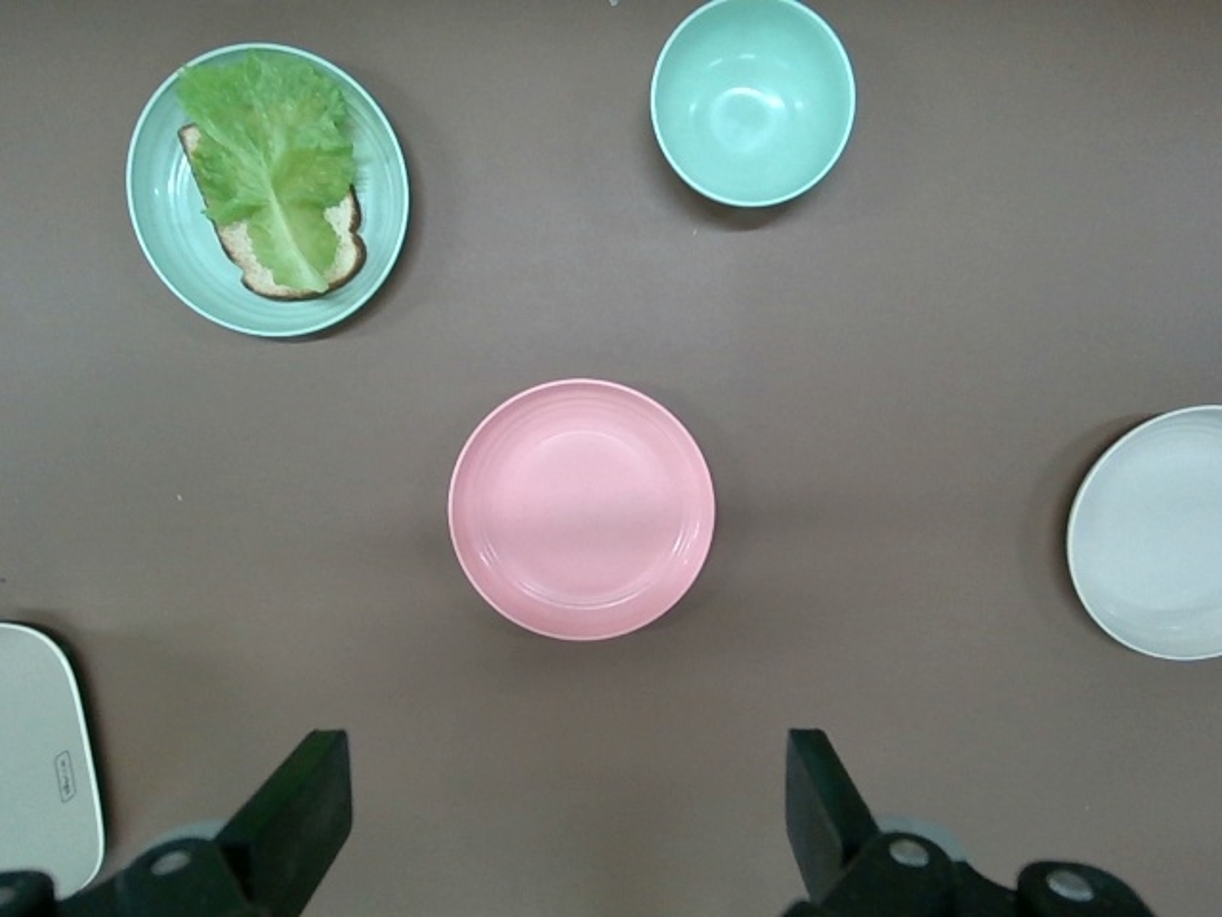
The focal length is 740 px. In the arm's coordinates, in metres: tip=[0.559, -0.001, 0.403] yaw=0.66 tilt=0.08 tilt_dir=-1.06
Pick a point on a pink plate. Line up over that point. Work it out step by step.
Pink plate: pixel (583, 486)
Spot straight below the gripper: (610, 459)
Offset right in the picture ≈ -0.022 m
Offset up in the picture ≈ -0.020 m
Picture right, in the arm's axes = (cos(yaw), sin(yaw)) = (cos(0.66), sin(0.66)) = (0.790, 0.613)
Picture up, in the arm's axes = (-sin(yaw), cos(yaw)) = (-0.613, 0.790)
Move = offset right * picture right + offset up * picture up = -0.022 * (0.790, 0.613) + (-0.020) * (-0.613, 0.790) = (-0.005, -0.029) m
Goal = tip + move = (0.559, -0.001) + (-0.005, -0.029) = (0.554, -0.030) m
Length of the move = sqrt((-0.005)^2 + (-0.029)^2) = 0.029 m
Already lined up (within 0.02 m)? 0.029 >= 0.02, so no
